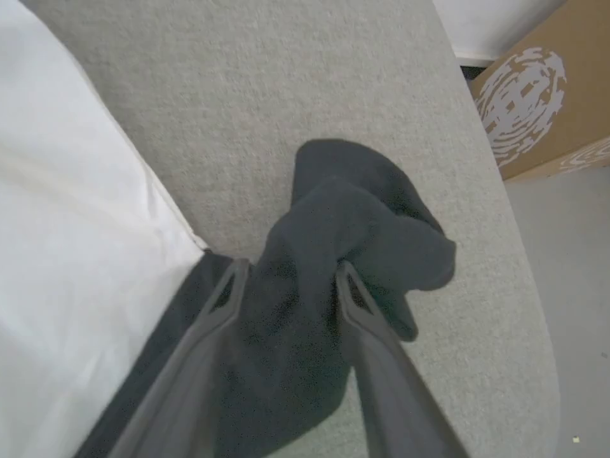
The point at column 128, row 387 appears at a camera distance of 108 mm.
Looking at the point at column 481, row 203 and the point at column 279, row 32, the one further back is the point at column 481, row 203.
As the crow flies, the point at column 10, row 223 to the point at column 128, row 387 is 72 mm.
The distance between the lens and the point at column 124, row 124 is 131 mm.
